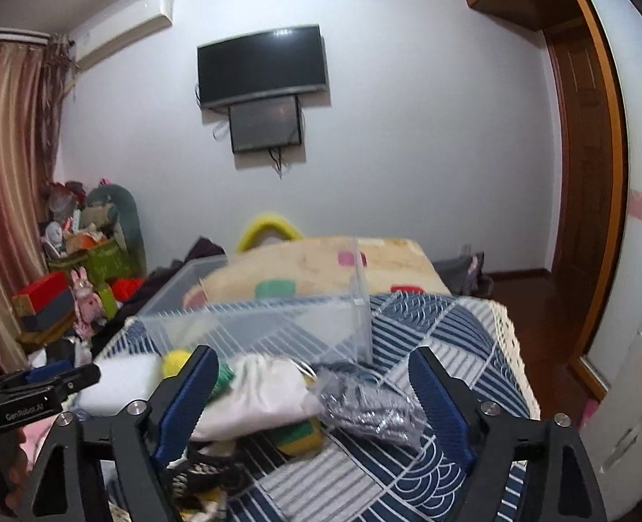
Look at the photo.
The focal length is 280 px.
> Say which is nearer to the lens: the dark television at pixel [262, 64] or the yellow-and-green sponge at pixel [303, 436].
Pretty sure it's the yellow-and-green sponge.
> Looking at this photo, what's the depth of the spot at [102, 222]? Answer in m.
About 1.354 m.
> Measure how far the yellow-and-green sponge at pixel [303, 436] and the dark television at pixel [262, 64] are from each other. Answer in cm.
I'd say 164.7 cm.
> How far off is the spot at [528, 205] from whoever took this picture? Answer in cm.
Its depth is about 157.3 cm.
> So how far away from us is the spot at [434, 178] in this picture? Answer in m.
It's roughly 1.537 m from the lens.
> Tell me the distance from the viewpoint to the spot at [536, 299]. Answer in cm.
Maybe 147.9 cm.
